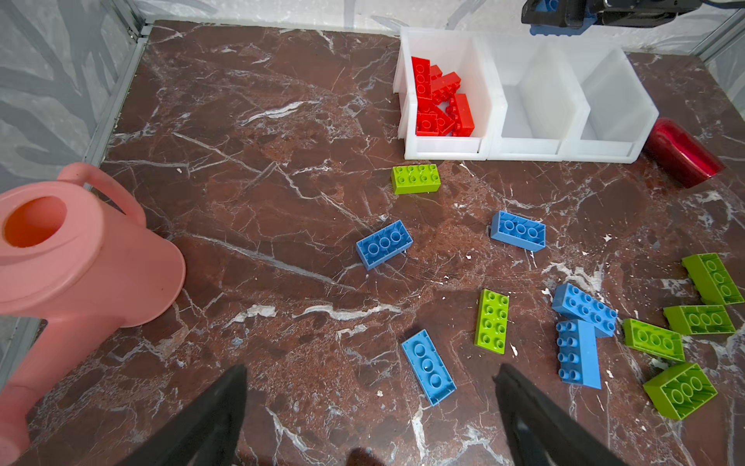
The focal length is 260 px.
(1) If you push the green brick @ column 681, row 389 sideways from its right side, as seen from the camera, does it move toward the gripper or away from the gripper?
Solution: Toward the gripper
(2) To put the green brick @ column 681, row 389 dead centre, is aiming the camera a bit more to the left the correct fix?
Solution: No
